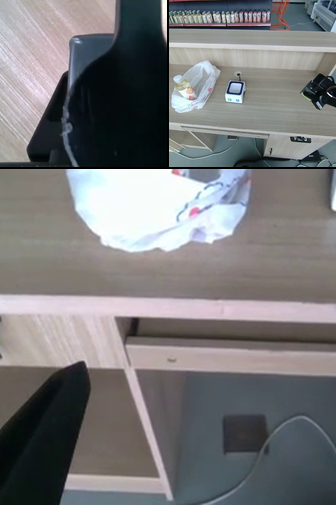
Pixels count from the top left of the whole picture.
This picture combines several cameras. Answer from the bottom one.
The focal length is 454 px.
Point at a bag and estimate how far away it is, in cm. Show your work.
Position in the image: (150, 196)
Opposite edges: (72, 197), (249, 197)
Size in the image = 249 - 72 = 177 px
True size ≈ 19.5 cm
Depth = focal length · true size / size in the image = 454 · 19.5 / 177 = 50.0 cm
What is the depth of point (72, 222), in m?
0.540
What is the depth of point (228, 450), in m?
1.159
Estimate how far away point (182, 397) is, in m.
1.214
